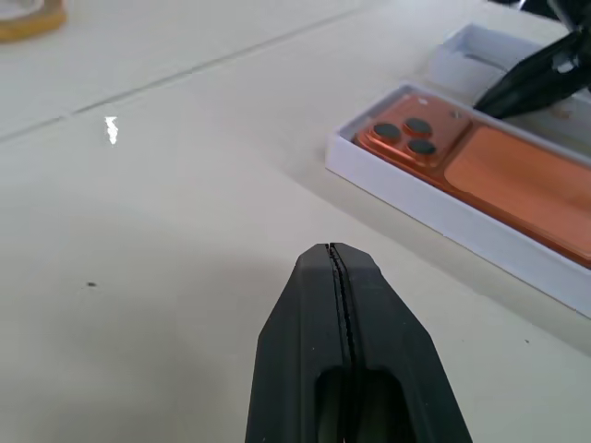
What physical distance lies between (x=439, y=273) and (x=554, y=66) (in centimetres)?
16.0

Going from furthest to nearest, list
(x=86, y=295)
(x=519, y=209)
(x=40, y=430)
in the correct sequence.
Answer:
(x=519, y=209) > (x=86, y=295) > (x=40, y=430)

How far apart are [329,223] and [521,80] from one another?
0.542ft

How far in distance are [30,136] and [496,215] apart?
220mm

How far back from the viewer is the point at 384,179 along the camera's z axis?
171 mm

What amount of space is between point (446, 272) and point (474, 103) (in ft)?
0.56

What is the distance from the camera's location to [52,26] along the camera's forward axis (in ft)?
0.85

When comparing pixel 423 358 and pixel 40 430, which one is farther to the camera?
pixel 40 430

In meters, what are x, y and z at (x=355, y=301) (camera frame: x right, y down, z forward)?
(0.011, 0.015, 0.069)

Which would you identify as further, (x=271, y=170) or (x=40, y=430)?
(x=271, y=170)

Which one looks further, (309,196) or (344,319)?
(309,196)

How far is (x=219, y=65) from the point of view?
0.827 ft

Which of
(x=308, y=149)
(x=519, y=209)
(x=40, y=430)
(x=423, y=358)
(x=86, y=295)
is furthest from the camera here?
(x=308, y=149)

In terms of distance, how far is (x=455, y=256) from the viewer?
0.519 feet

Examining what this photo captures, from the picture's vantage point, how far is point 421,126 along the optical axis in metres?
0.18

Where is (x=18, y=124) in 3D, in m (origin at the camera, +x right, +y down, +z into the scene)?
(-0.140, -0.050, 0.181)

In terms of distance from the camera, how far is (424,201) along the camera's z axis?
164 mm

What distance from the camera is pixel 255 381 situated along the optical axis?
0.06m

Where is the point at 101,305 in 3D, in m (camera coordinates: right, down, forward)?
(-0.065, 0.027, 0.120)

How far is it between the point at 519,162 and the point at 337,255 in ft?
0.48

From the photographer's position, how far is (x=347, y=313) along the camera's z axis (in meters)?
0.07

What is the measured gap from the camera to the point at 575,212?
16.0 cm

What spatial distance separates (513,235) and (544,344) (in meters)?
0.04
